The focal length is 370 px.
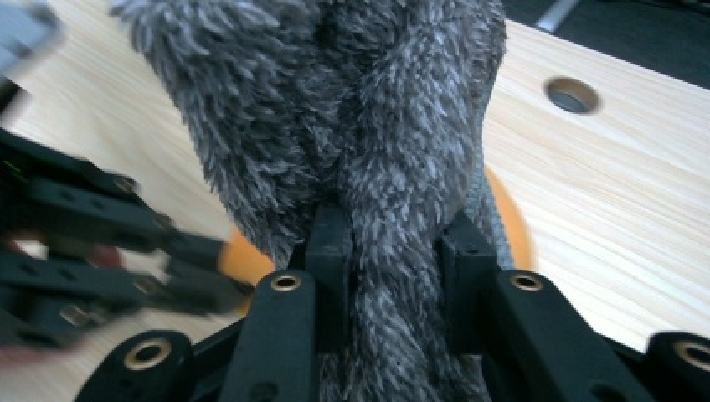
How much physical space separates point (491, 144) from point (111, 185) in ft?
0.840

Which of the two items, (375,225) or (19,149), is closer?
(375,225)

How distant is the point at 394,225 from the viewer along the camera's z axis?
0.077 meters

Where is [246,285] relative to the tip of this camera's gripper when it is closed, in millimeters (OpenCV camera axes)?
(-57, 31, 50)

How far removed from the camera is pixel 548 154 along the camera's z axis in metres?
0.288

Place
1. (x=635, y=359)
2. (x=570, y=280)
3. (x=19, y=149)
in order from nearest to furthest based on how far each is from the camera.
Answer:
1. (x=635, y=359)
2. (x=19, y=149)
3. (x=570, y=280)

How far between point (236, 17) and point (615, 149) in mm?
327

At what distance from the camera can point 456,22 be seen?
80 mm

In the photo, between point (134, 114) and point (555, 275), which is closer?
point (555, 275)

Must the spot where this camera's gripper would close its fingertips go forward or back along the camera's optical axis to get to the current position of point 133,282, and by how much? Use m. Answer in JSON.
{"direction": "forward", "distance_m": 0.022}

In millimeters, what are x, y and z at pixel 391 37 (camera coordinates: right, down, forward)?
(8, -37, 82)

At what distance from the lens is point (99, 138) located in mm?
278

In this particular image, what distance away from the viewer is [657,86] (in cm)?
34.2

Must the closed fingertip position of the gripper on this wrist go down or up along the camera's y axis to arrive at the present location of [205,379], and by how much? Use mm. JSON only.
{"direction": "down", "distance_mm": 24}

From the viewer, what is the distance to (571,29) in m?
1.541

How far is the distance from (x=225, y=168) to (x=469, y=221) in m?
0.057

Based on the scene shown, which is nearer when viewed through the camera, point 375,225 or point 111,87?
point 375,225

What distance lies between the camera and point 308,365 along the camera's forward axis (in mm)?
50

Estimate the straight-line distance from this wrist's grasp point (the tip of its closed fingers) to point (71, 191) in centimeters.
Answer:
12.2

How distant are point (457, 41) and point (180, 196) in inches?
8.94

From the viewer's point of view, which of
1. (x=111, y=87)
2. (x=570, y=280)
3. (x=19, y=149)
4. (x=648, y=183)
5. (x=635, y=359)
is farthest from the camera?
(x=111, y=87)

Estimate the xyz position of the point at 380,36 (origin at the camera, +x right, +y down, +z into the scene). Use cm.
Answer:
(0.6, -3.7, 8.1)

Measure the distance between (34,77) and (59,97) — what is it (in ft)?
0.128

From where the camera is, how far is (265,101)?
0.075 meters

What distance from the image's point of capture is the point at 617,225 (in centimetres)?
25.4

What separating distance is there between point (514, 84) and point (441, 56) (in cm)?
29.5

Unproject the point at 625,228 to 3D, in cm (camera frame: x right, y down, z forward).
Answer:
(18.9, 2.0, 25.2)
